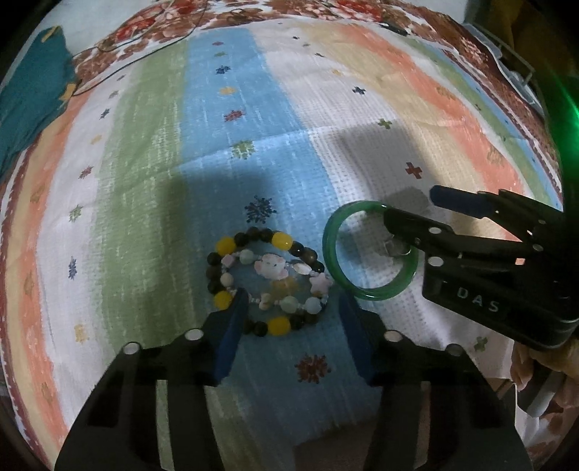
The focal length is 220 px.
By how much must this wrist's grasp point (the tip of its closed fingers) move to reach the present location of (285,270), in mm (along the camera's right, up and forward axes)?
(-5, 14, 14)

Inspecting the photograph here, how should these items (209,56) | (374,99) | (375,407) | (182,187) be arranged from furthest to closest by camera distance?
(209,56), (374,99), (182,187), (375,407)

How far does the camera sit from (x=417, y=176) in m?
0.17

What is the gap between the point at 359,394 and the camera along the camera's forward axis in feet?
0.39

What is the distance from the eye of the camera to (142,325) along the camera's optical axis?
0.12m

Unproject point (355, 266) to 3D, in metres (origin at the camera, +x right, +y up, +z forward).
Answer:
(0.043, -0.019, 0.148)

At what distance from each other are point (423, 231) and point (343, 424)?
0.14 m

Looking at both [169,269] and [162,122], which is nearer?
[169,269]

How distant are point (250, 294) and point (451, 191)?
0.559 feet

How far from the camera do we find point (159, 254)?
142mm

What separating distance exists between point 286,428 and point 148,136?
28.5cm

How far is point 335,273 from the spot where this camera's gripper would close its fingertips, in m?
0.03

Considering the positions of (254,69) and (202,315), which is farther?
(254,69)

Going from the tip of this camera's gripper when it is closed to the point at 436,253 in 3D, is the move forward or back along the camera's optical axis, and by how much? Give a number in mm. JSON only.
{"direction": "back", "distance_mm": 39}

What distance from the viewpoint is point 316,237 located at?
0.15m

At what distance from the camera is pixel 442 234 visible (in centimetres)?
9.2

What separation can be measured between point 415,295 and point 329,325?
6.9 centimetres

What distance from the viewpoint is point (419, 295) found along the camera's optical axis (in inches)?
5.63

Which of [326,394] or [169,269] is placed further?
[169,269]

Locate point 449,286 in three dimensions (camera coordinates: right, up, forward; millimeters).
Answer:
(63, -19, 72)

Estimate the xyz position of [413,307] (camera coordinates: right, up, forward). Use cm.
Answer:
(8.8, -5.0, 14.0)

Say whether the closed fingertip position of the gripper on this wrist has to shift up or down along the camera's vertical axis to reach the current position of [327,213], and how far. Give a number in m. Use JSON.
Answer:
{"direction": "up", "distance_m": 0.053}

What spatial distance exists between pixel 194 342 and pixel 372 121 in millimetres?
232

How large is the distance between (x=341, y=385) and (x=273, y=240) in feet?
0.36

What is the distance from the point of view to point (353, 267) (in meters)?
0.15

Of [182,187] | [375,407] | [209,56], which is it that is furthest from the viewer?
[209,56]

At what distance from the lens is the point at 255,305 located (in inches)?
5.37
